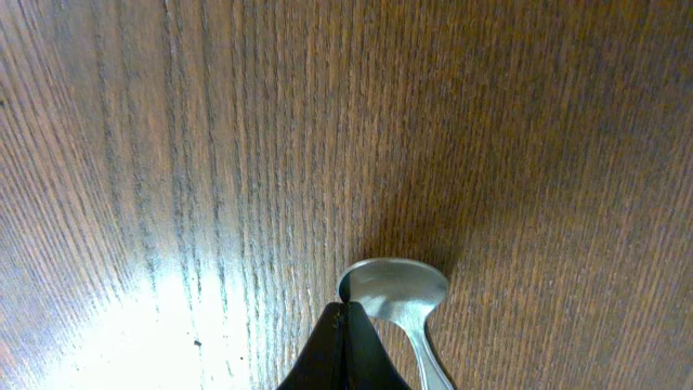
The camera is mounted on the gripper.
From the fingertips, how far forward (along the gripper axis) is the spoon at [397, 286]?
7 mm
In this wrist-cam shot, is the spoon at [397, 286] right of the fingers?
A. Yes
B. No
A
